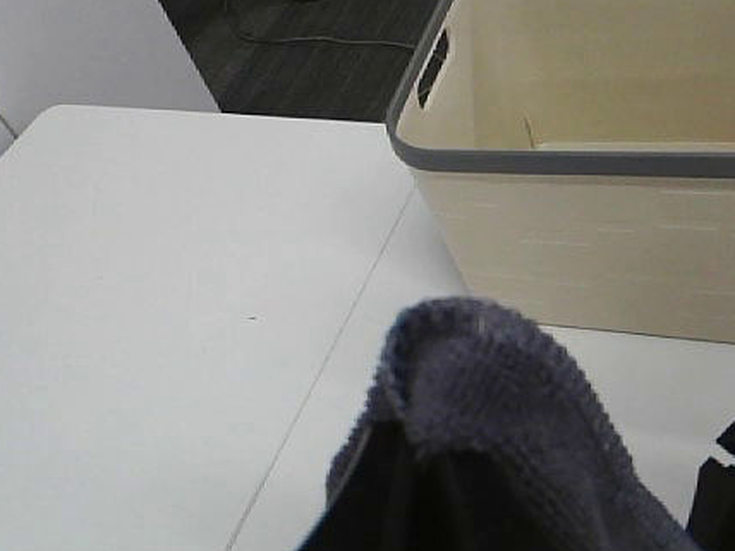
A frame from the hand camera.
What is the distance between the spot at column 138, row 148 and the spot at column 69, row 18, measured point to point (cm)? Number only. 36.1
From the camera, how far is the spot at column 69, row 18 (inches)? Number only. 49.8
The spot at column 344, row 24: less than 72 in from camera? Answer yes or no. No
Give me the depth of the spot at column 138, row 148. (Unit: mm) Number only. 1030
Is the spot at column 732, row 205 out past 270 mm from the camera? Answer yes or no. Yes
